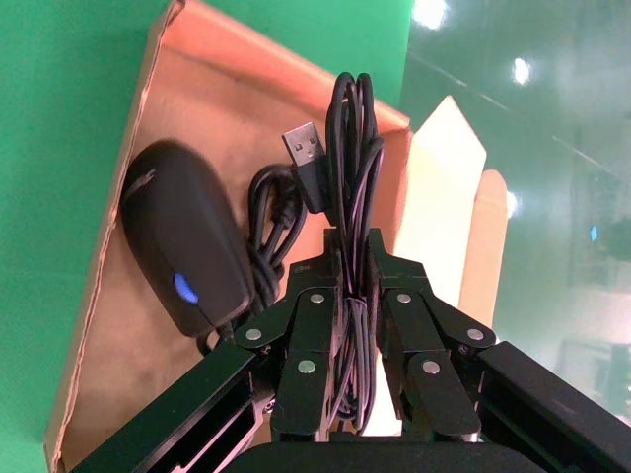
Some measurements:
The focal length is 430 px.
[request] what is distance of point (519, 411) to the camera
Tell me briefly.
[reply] The picture puts point (519, 411) at a depth of 3.4in.
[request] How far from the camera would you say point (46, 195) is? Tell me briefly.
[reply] Point (46, 195) has a depth from the camera of 8.6in.
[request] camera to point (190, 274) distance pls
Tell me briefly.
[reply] The camera depth at point (190, 274) is 8.7in.
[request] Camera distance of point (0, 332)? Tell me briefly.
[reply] From the lens, point (0, 332) is about 8.2in away.
